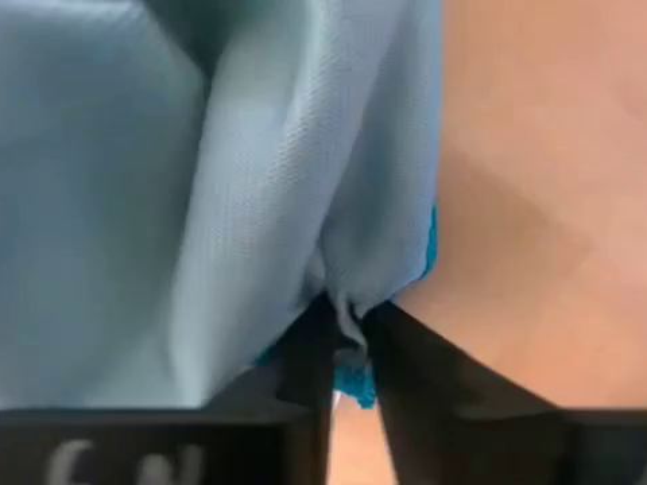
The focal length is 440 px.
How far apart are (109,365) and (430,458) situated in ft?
0.258

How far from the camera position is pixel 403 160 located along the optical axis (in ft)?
0.294

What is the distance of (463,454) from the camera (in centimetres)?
6.1

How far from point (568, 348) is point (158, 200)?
10.5 cm

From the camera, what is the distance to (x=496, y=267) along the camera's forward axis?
4.01 inches

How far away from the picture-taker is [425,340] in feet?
0.255

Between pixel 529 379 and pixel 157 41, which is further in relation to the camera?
pixel 529 379

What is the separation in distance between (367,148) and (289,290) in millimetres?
34

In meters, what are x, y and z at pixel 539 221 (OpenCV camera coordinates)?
(0.048, -0.005, 0.098)

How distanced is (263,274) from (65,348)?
5.6 centimetres

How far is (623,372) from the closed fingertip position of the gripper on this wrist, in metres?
0.070

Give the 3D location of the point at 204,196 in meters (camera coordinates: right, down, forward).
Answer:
(-0.024, -0.009, 0.088)

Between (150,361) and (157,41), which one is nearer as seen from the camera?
(157,41)

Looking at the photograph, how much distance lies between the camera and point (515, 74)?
88 mm

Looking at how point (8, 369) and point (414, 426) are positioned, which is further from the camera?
point (8, 369)

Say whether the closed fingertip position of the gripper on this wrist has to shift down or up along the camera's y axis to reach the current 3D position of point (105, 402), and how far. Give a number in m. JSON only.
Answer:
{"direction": "down", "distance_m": 0.021}

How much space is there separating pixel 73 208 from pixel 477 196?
0.088m

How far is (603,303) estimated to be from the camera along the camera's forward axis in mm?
106

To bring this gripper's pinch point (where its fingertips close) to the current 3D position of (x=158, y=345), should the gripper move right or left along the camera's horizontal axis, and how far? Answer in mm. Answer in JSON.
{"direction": "left", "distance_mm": 49}

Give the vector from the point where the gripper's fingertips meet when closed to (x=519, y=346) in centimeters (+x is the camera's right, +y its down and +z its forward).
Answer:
(4.0, 0.7, 0.0)

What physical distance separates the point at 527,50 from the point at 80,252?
0.104m

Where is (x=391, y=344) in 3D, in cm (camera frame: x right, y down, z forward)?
(1.3, 2.0, 8.7)

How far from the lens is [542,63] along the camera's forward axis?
0.286 feet

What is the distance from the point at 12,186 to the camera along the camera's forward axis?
91 millimetres

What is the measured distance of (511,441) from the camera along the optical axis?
0.158 ft
